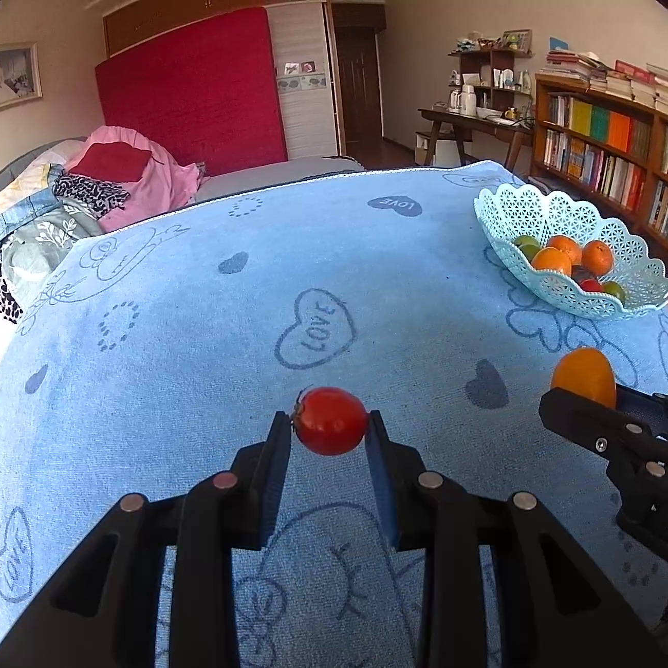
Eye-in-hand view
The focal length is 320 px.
Q: How wide should I open the fingers to get around the red tomato at (329, 418) in cm? Answer in a sentence.
A: The true width of the red tomato at (329, 418) is 2.7 centimeters.
Q: In this image, which is closer: the red tomato at (329, 418) or the lattice basket? Answer in a sentence.
A: Of the red tomato at (329, 418) and the lattice basket, nearest the camera position is the red tomato.
